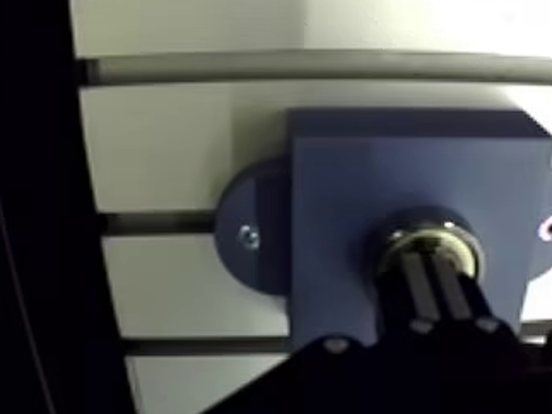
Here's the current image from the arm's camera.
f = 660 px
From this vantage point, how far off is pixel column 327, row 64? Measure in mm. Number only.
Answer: 192
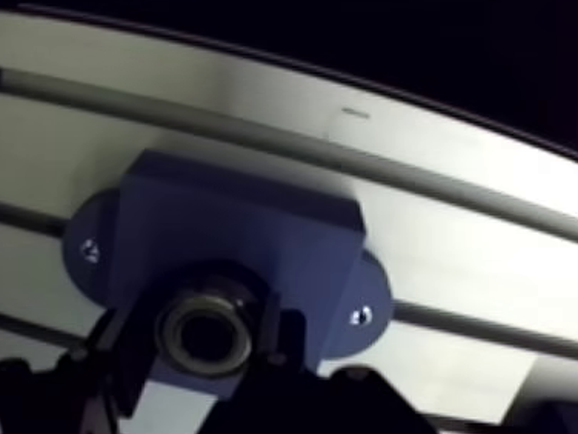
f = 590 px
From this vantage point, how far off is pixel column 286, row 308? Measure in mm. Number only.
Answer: 183
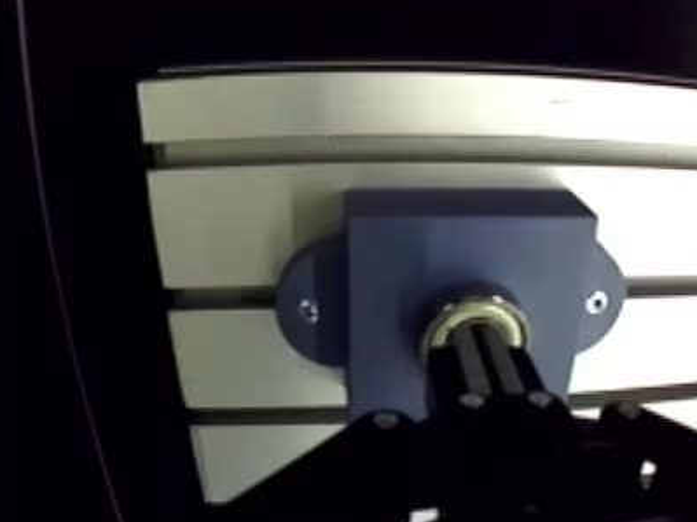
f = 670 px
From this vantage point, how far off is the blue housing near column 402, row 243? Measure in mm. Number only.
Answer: 190
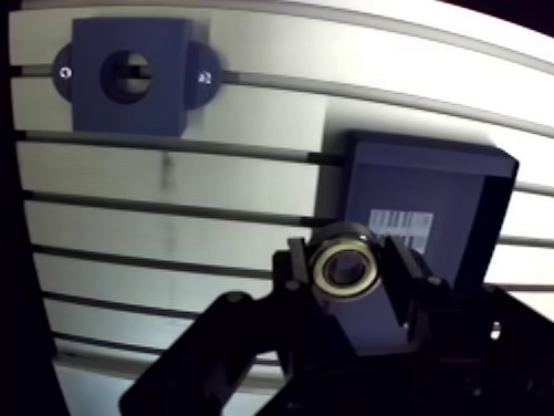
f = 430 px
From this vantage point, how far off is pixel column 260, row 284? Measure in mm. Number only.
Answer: 341
